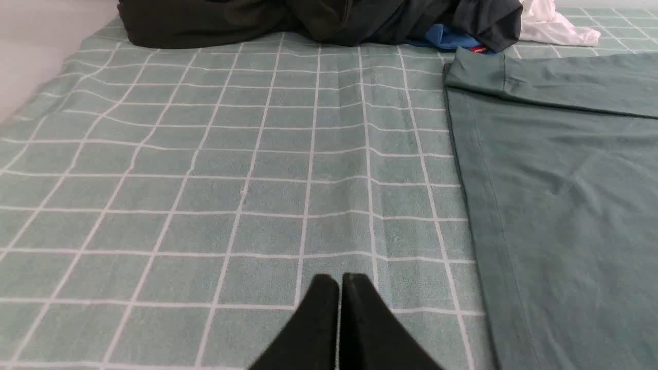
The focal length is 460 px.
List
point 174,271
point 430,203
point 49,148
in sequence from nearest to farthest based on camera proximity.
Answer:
point 174,271, point 430,203, point 49,148

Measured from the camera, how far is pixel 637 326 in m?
0.262

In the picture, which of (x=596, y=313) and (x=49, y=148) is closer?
(x=596, y=313)

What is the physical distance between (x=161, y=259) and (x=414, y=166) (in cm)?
20.4

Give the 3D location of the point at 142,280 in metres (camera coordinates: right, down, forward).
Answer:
(-0.115, 0.055, 0.283)

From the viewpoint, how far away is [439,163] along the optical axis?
15.00 inches

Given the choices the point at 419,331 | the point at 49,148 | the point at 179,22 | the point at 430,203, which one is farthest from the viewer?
the point at 179,22

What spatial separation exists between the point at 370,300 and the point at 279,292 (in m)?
0.186

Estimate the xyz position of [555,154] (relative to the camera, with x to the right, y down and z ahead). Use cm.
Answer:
(18.7, -3.0, 39.0)

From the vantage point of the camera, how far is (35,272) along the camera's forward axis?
28.7cm

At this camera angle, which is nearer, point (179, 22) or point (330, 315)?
point (330, 315)

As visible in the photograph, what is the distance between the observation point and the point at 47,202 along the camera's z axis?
0.336 metres

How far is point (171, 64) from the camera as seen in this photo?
51.8 cm

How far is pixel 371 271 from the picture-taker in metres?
0.287

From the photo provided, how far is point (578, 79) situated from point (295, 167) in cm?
33.4

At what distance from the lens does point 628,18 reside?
66.3 cm

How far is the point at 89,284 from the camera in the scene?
0.919 ft

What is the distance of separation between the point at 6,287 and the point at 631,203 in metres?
0.422

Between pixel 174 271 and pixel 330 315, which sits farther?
pixel 174 271

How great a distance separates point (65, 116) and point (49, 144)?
42 millimetres

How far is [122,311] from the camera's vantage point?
26.6 centimetres

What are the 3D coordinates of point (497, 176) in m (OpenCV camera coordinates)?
(0.130, -0.011, 0.365)

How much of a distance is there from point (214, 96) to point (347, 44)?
0.621 feet
